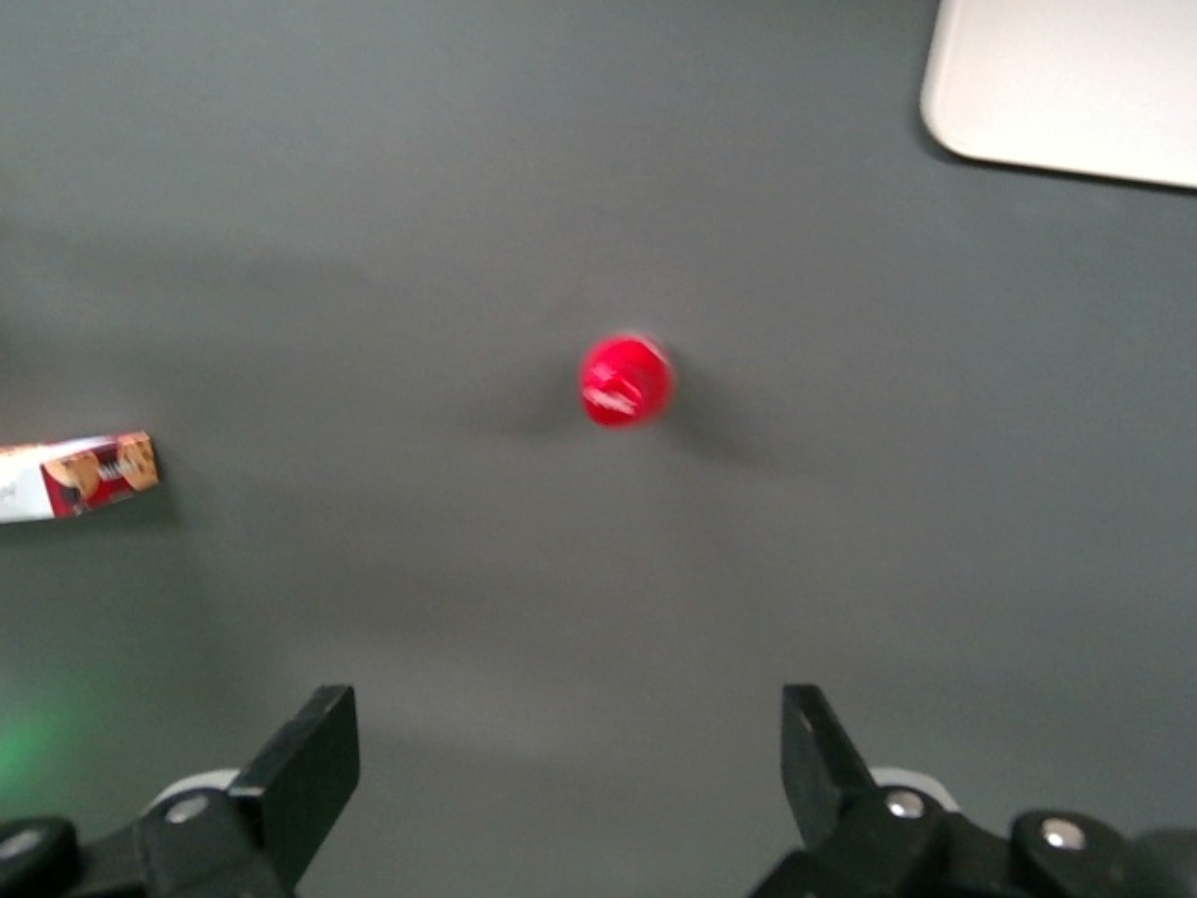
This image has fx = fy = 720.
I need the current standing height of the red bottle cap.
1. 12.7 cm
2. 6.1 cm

1

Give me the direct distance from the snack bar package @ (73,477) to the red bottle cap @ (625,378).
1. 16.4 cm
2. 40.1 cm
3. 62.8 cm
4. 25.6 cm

2

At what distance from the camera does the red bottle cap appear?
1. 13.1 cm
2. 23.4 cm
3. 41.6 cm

3

